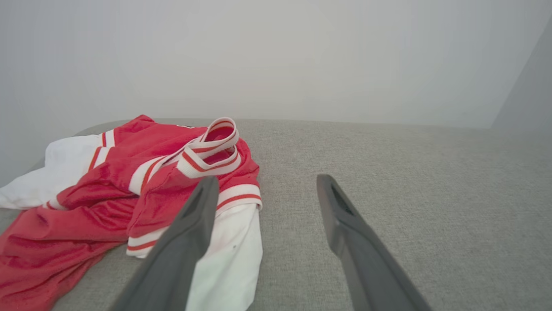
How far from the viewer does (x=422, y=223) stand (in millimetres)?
239

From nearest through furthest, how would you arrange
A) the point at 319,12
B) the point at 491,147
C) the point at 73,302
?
the point at 73,302
the point at 491,147
the point at 319,12

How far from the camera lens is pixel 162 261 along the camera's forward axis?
0.066 metres

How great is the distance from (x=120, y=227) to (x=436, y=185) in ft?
1.064

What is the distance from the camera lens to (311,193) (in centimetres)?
26.7

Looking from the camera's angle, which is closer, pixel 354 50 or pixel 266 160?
pixel 266 160

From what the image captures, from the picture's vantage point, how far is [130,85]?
56.9 centimetres

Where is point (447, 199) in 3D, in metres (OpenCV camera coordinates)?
(0.186, 0.048, 0.268)

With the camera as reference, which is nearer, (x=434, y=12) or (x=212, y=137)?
(x=212, y=137)

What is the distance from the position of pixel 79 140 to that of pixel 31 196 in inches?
4.13

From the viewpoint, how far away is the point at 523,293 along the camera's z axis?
18.7 cm

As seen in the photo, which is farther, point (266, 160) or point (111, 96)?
point (111, 96)

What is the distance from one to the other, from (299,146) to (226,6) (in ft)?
1.154

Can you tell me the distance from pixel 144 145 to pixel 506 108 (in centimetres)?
91.2

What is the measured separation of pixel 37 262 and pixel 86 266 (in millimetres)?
33

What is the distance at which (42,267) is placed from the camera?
16.2 cm

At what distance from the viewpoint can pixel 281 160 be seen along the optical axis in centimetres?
31.7

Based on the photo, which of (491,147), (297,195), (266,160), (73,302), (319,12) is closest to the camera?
(73,302)

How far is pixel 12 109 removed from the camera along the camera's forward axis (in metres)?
0.573

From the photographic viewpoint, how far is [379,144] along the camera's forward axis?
36.6 centimetres

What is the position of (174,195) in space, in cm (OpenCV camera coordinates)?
(-7.8, 3.1, 18.8)

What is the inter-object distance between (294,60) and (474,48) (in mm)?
440

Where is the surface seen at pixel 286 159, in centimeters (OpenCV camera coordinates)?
(1.4, 0.6, 31.9)
